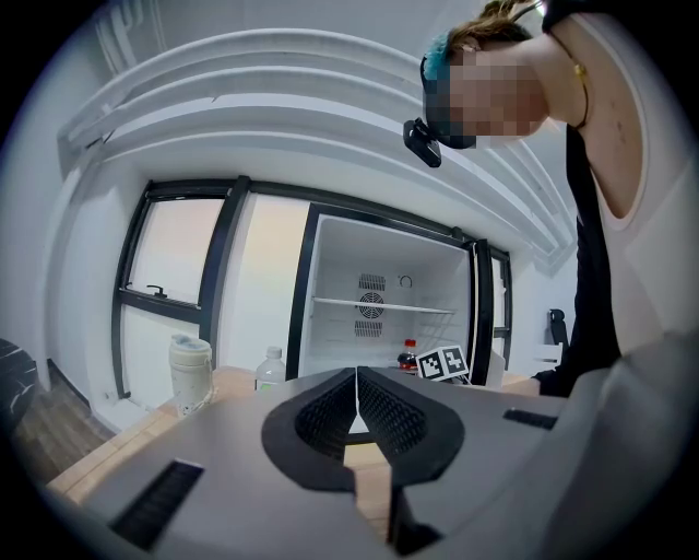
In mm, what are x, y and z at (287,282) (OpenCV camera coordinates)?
(-378, 4, 931)

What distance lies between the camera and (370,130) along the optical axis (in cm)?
75.4

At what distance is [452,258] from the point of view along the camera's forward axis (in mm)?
399

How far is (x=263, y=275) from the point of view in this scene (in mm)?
903

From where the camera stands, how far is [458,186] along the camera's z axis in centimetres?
100.1

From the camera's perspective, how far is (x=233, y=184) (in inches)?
33.84

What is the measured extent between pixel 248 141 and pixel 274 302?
93.8cm

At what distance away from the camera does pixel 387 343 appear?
0.510 metres

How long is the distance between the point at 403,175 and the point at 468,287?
2.699 feet

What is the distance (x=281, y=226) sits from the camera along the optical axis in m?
0.973

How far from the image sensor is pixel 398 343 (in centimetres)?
52.0

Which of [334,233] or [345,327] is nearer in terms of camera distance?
[334,233]

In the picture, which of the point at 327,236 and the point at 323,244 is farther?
the point at 323,244

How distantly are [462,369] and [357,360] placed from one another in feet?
0.970

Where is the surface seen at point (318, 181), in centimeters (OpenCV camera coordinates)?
(-21.2, -63.7, 93.2)

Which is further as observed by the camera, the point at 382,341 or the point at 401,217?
the point at 401,217

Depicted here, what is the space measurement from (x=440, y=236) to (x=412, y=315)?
29.5 cm

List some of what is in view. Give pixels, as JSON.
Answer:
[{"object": "clear water bottle", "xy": [269, 369]}]
